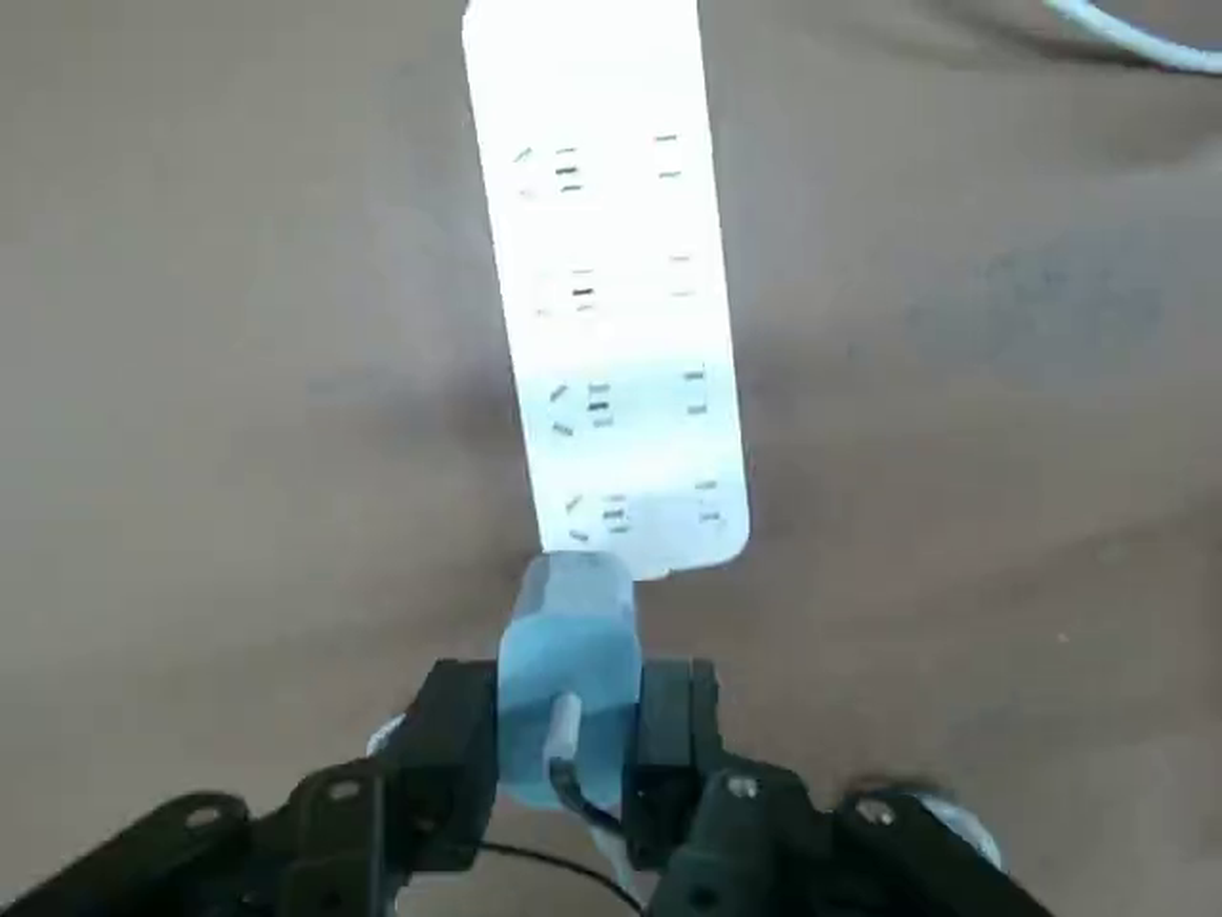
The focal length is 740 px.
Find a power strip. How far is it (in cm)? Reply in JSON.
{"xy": [600, 289], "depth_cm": 26.4}
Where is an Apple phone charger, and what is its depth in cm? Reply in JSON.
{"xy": [564, 673], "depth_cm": 13.2}
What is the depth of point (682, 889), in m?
0.083
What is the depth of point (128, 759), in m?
0.315
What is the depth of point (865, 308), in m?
0.293
